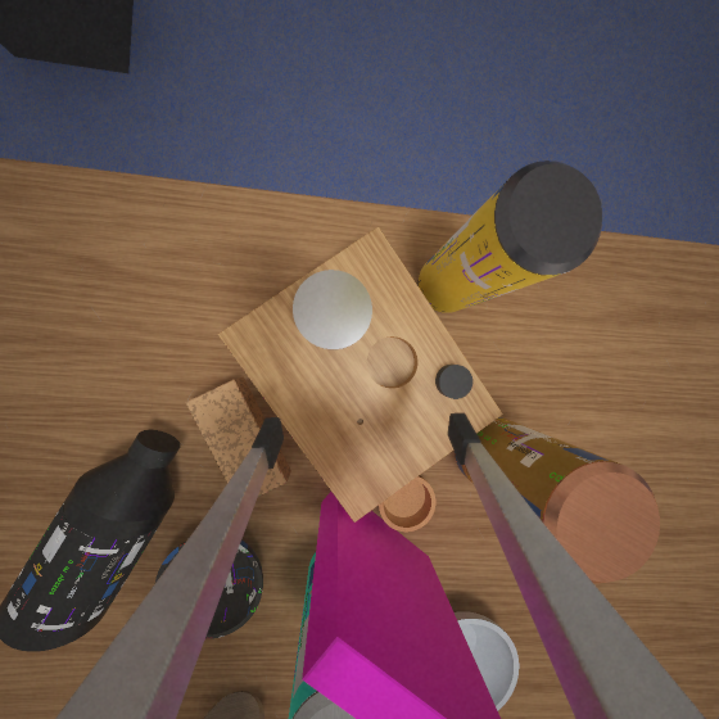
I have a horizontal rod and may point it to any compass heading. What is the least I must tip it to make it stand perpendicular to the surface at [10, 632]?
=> Roughly 80 deg.
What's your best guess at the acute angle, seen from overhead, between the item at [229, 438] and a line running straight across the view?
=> Roughly 64 deg.
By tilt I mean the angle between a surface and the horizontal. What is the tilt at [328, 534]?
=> Roughly 90 deg.
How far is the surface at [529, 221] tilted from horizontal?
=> Roughly 0 deg.
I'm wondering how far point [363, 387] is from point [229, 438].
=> Roughly 11.7 centimeters.
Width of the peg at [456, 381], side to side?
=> Roughly 2.6 centimeters.
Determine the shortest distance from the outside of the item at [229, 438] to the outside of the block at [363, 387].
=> Roughly 1.7 centimeters.
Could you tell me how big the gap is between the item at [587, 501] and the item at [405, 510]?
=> Roughly 3.2 centimeters.
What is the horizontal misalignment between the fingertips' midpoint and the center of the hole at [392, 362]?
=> Roughly 4.1 centimeters.
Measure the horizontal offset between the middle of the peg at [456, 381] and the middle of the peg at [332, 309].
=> Roughly 10.3 centimeters.
